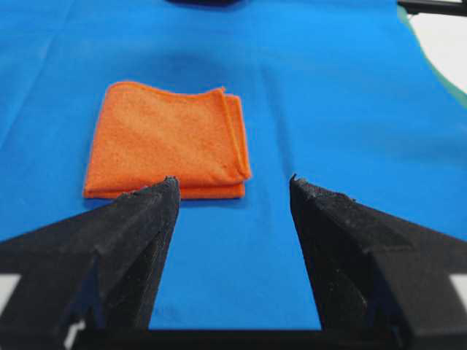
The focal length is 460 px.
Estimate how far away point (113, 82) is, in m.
0.55
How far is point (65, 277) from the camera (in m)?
0.09
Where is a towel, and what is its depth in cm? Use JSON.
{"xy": [166, 141], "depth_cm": 45.0}
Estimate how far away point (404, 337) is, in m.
0.08
